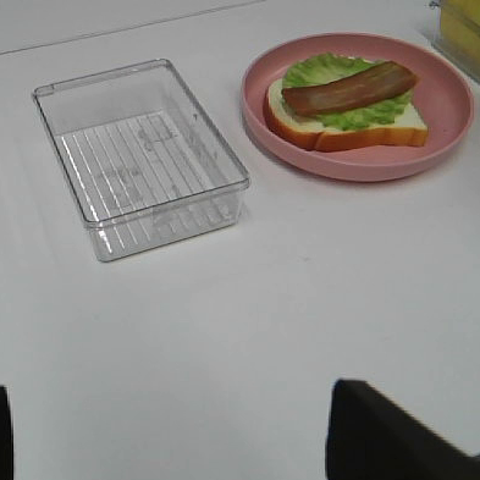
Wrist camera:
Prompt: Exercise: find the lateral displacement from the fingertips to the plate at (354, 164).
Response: My estimate is 161mm right.

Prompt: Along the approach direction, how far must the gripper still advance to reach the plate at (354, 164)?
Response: The plate at (354, 164): 396mm.

